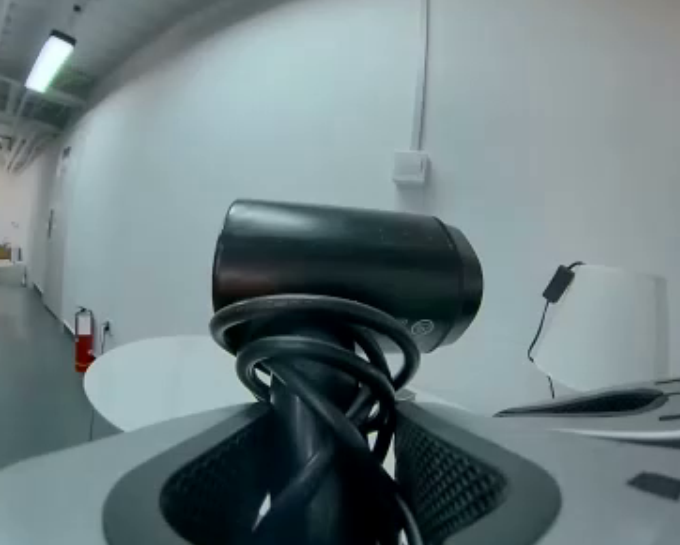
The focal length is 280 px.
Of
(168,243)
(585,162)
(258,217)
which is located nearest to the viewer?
(258,217)

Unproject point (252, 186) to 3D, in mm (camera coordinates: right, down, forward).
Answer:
(-321, -315, 989)

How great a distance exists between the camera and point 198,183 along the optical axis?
1.140 metres

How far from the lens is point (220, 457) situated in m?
0.075

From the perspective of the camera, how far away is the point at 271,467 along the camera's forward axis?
0.099 m

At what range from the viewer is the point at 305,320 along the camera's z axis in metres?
0.105

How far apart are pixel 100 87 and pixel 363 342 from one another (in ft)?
12.241

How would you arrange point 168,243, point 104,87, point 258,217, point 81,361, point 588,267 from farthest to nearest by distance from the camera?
1. point 104,87
2. point 81,361
3. point 168,243
4. point 588,267
5. point 258,217

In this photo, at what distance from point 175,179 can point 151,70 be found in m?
1.148

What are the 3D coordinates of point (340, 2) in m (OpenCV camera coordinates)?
(0.009, -1.069, 0.864)

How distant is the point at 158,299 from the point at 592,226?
1.666 metres

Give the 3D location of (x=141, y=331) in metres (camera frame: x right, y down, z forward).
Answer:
(-1.059, 0.323, 1.319)

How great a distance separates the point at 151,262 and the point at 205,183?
0.540 meters

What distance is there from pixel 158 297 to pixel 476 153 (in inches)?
56.73

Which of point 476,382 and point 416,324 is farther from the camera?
point 476,382

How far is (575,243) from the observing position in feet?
1.844

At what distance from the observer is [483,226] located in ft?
2.159

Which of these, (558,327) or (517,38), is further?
(517,38)

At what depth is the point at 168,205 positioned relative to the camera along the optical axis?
1.242 metres

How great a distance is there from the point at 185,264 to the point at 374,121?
963mm

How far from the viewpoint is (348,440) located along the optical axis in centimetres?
9.1

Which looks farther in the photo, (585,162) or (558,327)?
(585,162)

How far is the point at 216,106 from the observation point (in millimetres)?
1124
